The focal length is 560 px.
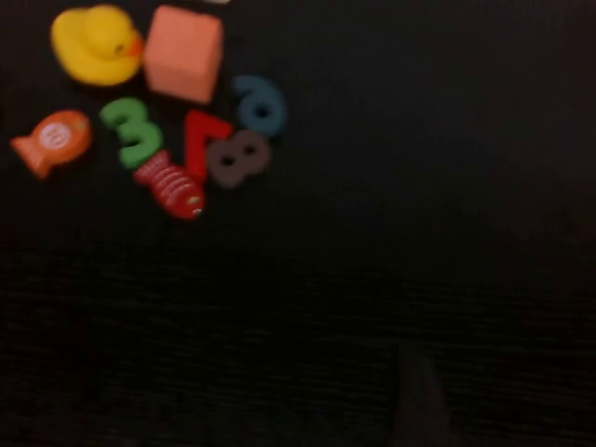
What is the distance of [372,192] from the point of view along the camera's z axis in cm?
32.2

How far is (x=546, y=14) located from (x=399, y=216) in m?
0.176

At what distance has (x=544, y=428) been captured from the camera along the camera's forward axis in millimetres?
295

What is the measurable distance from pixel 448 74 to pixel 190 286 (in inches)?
7.98

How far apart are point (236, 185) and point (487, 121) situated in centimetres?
15.8

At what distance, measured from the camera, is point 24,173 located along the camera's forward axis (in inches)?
12.06

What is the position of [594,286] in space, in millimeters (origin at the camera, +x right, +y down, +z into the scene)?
(171, 32, 319)

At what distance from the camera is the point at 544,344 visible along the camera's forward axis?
1.006 feet

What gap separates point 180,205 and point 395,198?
0.399 feet

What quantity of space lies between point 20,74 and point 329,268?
208mm

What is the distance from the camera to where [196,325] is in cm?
29.0

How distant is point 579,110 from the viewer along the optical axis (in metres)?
0.352

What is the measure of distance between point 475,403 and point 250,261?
5.47 inches

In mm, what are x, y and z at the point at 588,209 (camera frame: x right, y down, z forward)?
(175, -12, 334)

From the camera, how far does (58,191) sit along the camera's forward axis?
304 mm

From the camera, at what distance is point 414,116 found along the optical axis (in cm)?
33.9

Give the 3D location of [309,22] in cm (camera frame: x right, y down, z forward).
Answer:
(1.2, -12.8, 35.0)

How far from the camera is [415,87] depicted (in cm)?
34.5
